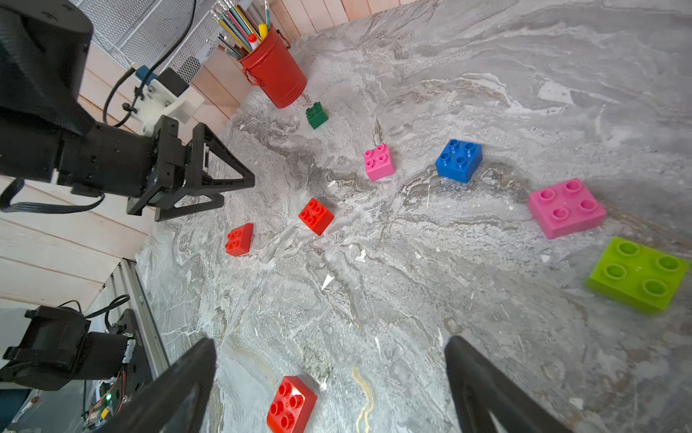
Seen from the camera, of the red brick near column 291, row 404 and the dark green brick near column 316, row 114 the further one is the dark green brick.
The 3D distance between the red brick near column 291, row 404 and the dark green brick near column 316, row 114 comes to three hundred eighty-two millimetres.
Of the surface at column 442, row 227 and the surface at column 275, row 329, the more distant from the viewpoint is the surface at column 275, row 329.
The surface at column 219, row 273 lies at a distance from the surface at column 465, row 379 of about three hundred ninety-six millimetres.
The distance of the surface at column 265, row 336 from the surface at column 599, row 394 is about two hundred eighty-nine millimetres.
The estimated depth of the surface at column 599, row 394 from the camera is one hundred forty-seven millimetres.
The estimated distance from the surface at column 574, row 294 to the surface at column 275, row 329 is two hundred eighty-two millimetres.
From where the picture was taken, the surface at column 219, row 273 is about four hundred one millimetres away.
